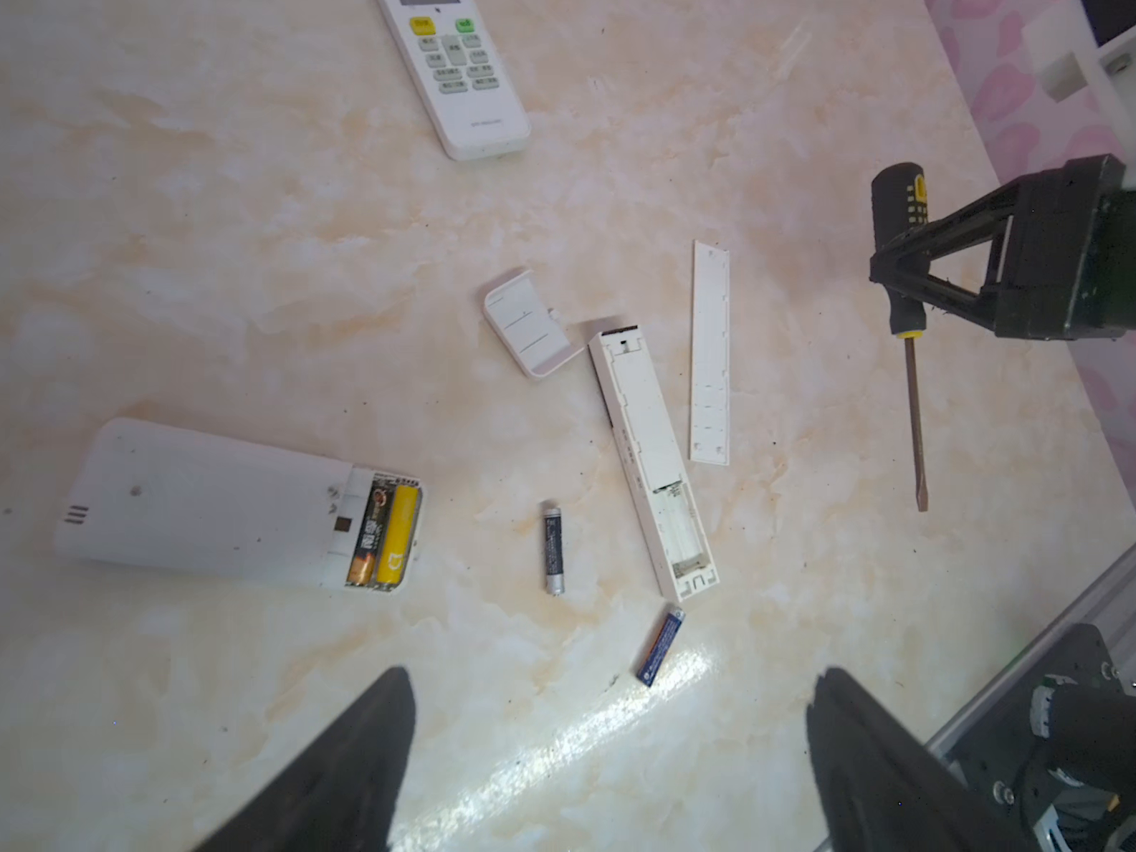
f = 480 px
In the wrist camera image, does the black-and-gold battery located at x=365, y=539 need to be moved right or left to be at the long white cover located at x=710, y=349? Right
Toward the black-and-silver battery located at x=551, y=546, does the long white cover located at x=710, y=349 need to move up or down in the image? Down
Horizontal direction for moving the black-and-gold battery located at x=365, y=539 to the blue battery located at x=662, y=646? (left/right) Right
When the small cover located at x=530, y=324 is moved to the slim white remote, is the motion up or down in the image? Down
in this photo, which way does the small cover located at x=530, y=324 have to slide to end up at the broad white remote control: right or left? Left
Down or up in the picture: which way must the black-and-gold battery located at x=365, y=539 go to end up at the long white cover located at x=710, y=349? Up
Looking at the picture, would you say the slim white remote is left or right of the broad white remote control? Right
Against the broad white remote control as a reference, what is the depth of the long white cover located at x=710, y=349 relative to the camera? Answer farther or closer. Farther
